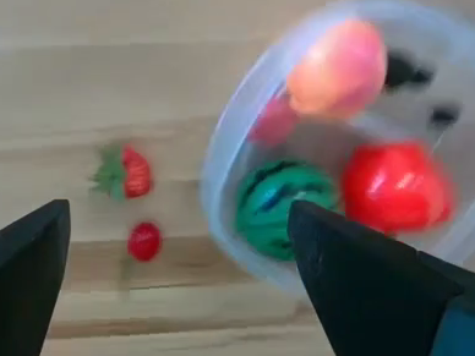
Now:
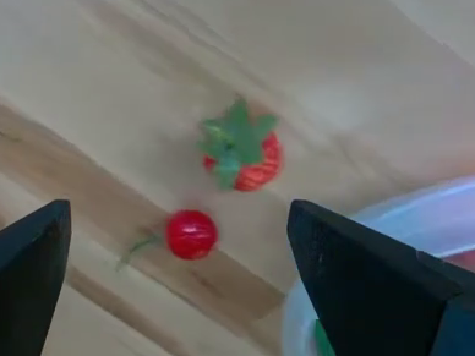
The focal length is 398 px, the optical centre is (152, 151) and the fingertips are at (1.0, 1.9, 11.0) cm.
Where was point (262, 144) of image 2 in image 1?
[124, 164]
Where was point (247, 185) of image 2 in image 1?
[136, 190]
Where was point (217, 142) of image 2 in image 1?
[106, 180]
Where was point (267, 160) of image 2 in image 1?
[134, 169]
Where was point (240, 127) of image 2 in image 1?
[110, 163]
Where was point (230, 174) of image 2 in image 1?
[120, 191]
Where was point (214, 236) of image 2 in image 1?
[157, 232]
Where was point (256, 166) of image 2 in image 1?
[131, 177]
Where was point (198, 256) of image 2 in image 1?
[158, 251]
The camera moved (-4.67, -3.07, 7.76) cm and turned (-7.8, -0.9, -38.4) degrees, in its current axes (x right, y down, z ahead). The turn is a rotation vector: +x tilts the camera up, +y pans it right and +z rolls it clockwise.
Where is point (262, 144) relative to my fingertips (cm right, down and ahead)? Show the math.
Match in image 1: (124, 164)
Lens distortion: small
With the camera's turn undone = (124, 164) rotated by (7.8, 0.9, 38.4) degrees = (145, 95)
Disparity in x = 145 - 262 = -117 px
Pixels from centre = 145 - 152 = -7 px
Depth = (focal length * move right - pixels from centre * move ahead) / disparity = (398 * (-4.67) - (-7) * 7.76) / (-117) = (-1858.66 - (-54.32)) / (-117) = -1804.34 / (-117) = 15.4 cm
Right of the camera = (x - centre x) * depth / focal length = (262 - 152) * 15.4 / 398 = 4.3 cm
Down from the camera = (y - centre y) * depth / focal length = (144 - 151) * 15.4 / 398 = -0.3 cm
From the fingertips = (right, down, depth) - fingertips = (4.3, -0.3, 15.4) - (1.0, 1.9, 11.0) = (3.3, -2.2, 4.4) cm
Between the fingers? no
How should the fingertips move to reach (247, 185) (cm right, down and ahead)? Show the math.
Match in image 1: (136, 190)
Lens distortion: small
With the camera's turn undone = (136, 190) rotated by (7.8, 0.9, 38.4) degrees = (139, 123)
Disparity in x = 139 - 247 = -108 px
Pixels from centre = 139 - 152 = -13 px
Depth = (focal length * move right - pixels from centre * move ahead) / disparity = (398 * (-4.67) - (-13) * 7.76) / (-108) = (-1858.66 - (-100.88)) / (-108) = -1757.78 / (-108) = 16.3 cm
Right of the camera = (x - centre x) * depth / focal length = (247 - 152) * 16.3 / 398 = 3.9 cm
Down from the camera = (y - centre y) * depth / focal length = (185 - 151) * 16.3 / 398 = 1.4 cm
From the fingertips = (right, down, depth) - fingertips = (3.9, 1.4, 16.3) - (1.0, 1.9, 11.0) = (2.9, -0.5, 5.3) cm
Between the fingers? no
